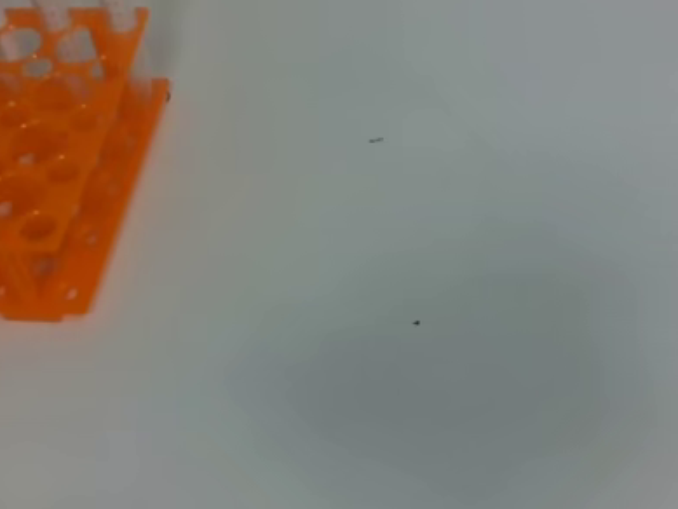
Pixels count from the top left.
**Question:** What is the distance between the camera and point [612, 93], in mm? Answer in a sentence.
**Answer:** The distance from the camera to point [612, 93] comes out to 573 millimeters.

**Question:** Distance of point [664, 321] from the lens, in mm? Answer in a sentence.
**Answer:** The depth of point [664, 321] is 471 millimeters.

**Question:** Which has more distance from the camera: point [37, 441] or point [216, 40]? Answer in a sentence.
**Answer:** Out of point [216, 40] and point [37, 441], the one further from the camera is point [216, 40].

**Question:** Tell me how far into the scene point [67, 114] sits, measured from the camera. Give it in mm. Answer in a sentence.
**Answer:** The distance from the camera to point [67, 114] is 527 millimeters.

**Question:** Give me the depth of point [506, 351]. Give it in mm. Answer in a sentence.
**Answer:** Point [506, 351] has a depth from the camera of 464 millimeters.

